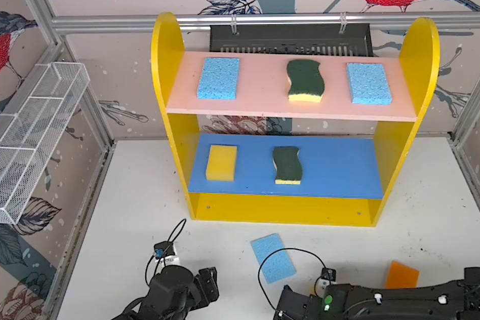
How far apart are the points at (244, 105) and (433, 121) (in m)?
0.76
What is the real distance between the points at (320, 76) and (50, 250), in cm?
81.7
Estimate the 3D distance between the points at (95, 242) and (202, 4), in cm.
69.1
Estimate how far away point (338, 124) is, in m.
1.26
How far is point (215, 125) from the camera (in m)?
1.25
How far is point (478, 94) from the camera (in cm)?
112.7
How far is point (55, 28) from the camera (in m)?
0.94
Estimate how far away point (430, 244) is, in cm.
97.7
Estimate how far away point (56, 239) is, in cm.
99.9
